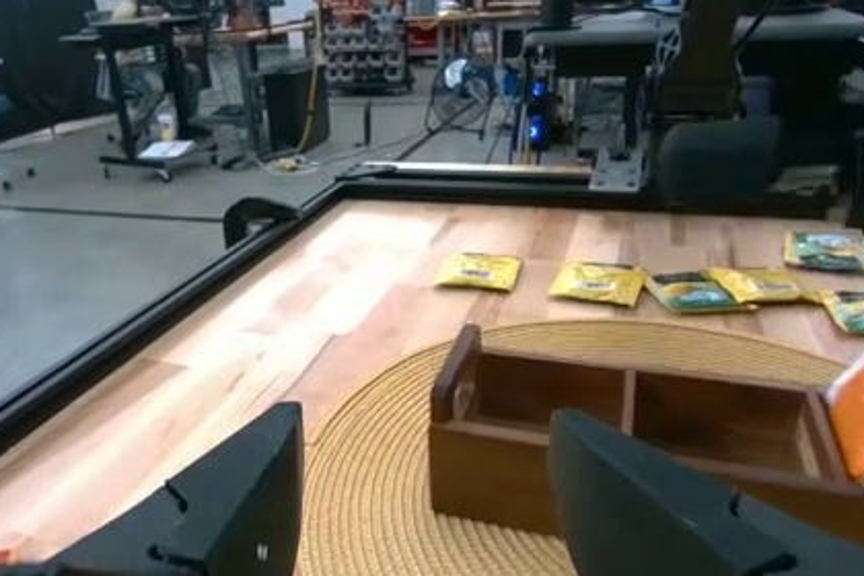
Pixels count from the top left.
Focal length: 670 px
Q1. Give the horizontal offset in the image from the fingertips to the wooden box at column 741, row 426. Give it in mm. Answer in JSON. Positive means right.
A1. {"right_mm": 167}

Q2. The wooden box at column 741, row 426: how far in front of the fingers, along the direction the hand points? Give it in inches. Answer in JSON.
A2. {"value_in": 7.4}

